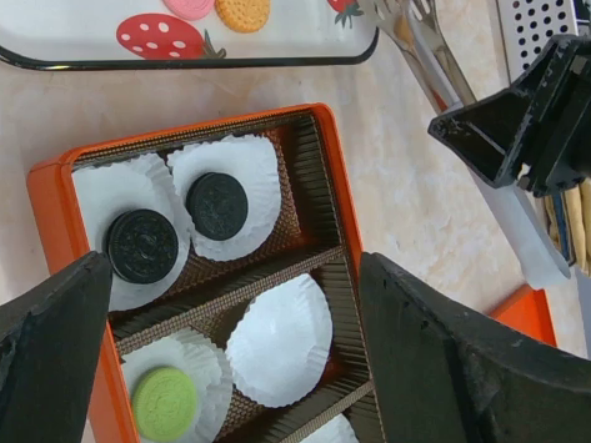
Please tell me the depth of point 189,426 as seen from the camera.
344 millimeters
Can you tell how far point 496,262 is from the camera?
646 millimeters
Give me the depth of point 506,318.
649 millimeters
What's the straight distance from point 506,318 over to point 496,262?
65 millimeters
Could you estimate how far point 275,350 is from the camera?
402 millimeters
Would you say point 15,423 sits under 200 millimeters away from the camera? Reply YES or NO.
YES
